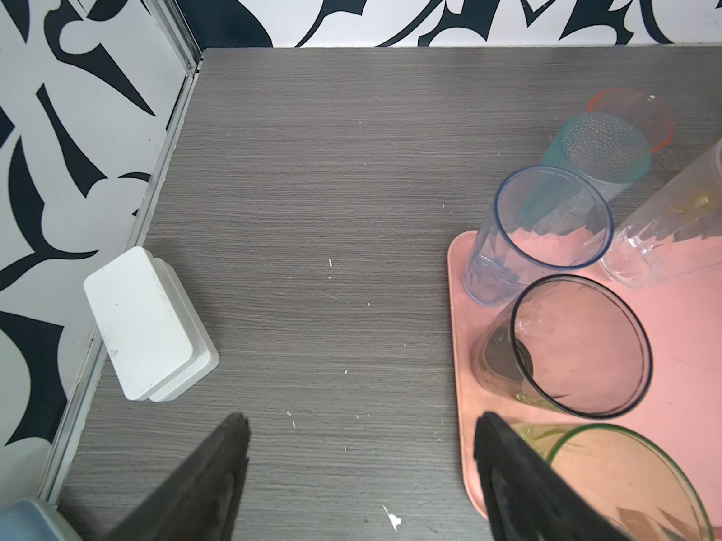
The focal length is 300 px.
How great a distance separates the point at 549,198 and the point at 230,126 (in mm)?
434

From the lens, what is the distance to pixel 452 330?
1.085 feet

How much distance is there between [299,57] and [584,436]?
1.919ft

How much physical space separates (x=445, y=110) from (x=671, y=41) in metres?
0.44

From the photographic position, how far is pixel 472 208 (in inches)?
15.37

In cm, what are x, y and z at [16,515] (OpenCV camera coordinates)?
(-29.5, 19.6, 26.6)

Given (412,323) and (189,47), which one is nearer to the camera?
(412,323)

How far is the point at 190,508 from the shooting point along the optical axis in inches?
2.65

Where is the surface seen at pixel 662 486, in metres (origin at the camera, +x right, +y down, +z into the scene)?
(0.171, 0.115, 0.178)

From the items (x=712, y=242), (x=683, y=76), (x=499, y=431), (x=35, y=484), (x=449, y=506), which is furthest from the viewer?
(x=683, y=76)

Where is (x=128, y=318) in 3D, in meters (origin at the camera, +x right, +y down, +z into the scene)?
(-0.228, 0.044, 0.296)

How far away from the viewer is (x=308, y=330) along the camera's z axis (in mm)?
343

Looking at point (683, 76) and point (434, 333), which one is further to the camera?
point (683, 76)

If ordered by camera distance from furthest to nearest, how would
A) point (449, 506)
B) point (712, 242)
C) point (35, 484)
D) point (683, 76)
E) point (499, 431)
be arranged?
point (683, 76) → point (35, 484) → point (449, 506) → point (712, 242) → point (499, 431)

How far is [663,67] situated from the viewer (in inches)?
18.48

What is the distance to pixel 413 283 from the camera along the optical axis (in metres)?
0.36

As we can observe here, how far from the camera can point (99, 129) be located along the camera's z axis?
1.290 ft

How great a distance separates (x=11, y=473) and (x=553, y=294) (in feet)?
1.78

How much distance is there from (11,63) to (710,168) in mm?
620

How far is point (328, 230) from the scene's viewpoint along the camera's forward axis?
38.5cm

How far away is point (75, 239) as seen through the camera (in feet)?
1.22

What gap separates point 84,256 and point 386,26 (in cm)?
56.0

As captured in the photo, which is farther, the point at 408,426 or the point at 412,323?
the point at 412,323
